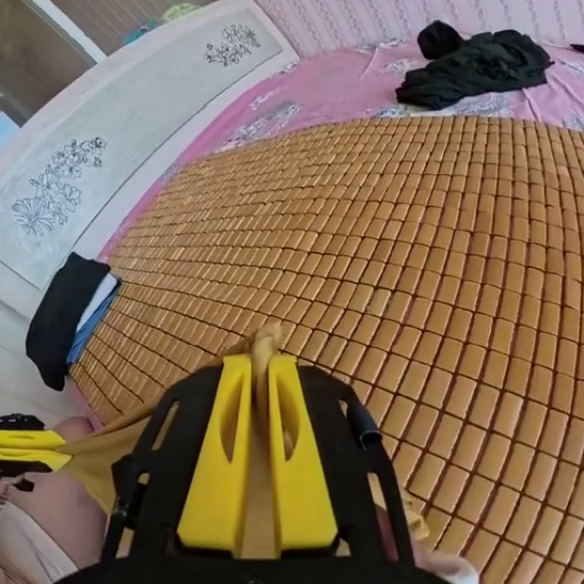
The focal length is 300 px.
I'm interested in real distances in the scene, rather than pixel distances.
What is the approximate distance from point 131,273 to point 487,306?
779 mm

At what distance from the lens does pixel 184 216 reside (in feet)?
2.588

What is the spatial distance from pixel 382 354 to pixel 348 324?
60 millimetres

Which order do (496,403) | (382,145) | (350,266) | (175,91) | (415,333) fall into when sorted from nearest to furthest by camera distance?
(496,403), (415,333), (350,266), (382,145), (175,91)

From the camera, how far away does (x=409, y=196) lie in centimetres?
45.2

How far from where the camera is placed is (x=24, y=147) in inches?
28.94

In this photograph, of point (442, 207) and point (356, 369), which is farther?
point (442, 207)

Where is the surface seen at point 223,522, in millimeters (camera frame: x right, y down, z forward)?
(-14, 49, 50)

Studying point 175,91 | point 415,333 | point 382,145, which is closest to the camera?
point 415,333

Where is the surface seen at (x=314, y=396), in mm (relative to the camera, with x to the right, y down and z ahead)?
(7, 32, 90)

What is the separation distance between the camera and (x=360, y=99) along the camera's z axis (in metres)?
0.795

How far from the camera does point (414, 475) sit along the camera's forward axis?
0.223 m

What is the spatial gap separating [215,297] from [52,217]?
836 mm

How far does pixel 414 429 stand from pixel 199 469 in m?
0.249

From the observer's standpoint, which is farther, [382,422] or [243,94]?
[243,94]

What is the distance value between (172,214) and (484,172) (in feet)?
2.565

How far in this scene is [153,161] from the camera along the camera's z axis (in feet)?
3.586

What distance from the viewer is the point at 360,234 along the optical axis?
17.45 inches

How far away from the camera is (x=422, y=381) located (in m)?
0.278

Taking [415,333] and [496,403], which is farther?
[415,333]

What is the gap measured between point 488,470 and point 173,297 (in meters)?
0.559

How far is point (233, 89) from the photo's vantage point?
4.304ft

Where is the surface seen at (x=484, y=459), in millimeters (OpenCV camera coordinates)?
(177, 136, 209)
